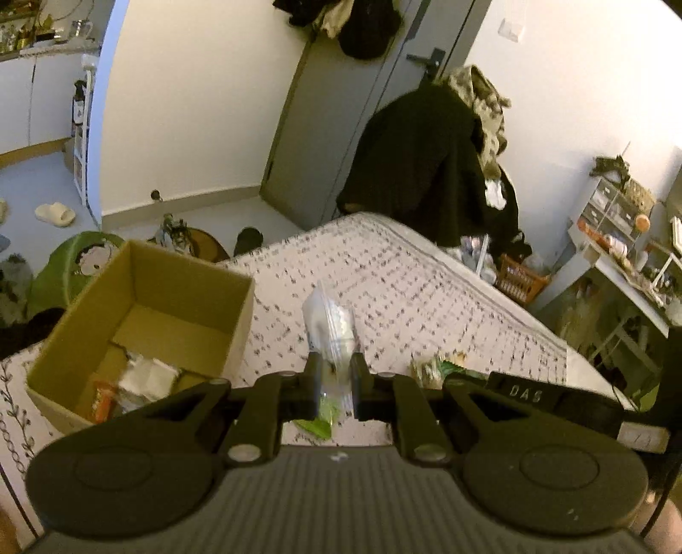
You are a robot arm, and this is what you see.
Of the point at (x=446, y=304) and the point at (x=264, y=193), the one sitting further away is the point at (x=264, y=193).
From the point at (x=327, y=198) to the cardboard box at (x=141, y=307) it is 49.9 in.
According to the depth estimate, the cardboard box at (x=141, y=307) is 13.4 in from the camera.
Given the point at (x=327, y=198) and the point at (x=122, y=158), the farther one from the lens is the point at (x=327, y=198).
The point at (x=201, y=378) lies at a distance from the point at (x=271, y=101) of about 58.9 in.
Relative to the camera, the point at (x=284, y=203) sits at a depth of 66.0 in.
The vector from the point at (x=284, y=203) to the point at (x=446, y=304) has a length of 51.2 in.
